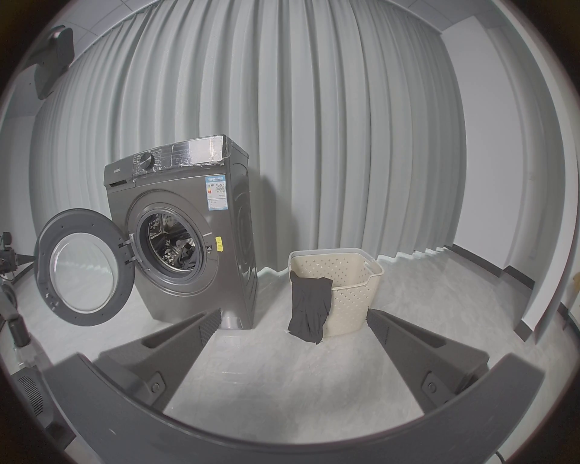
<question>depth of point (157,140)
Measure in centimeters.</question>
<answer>76.6 centimeters from the camera.</answer>
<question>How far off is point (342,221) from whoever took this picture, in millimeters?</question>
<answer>1147 millimeters.</answer>
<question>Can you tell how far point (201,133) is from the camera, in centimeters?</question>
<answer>I'd say 85.8 centimeters.</answer>
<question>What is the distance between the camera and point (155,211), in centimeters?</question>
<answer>I'd say 46.4 centimeters.</answer>
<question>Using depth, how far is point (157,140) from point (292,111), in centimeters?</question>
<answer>I'd say 93.8 centimeters.</answer>
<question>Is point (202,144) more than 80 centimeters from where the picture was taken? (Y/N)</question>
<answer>N.</answer>
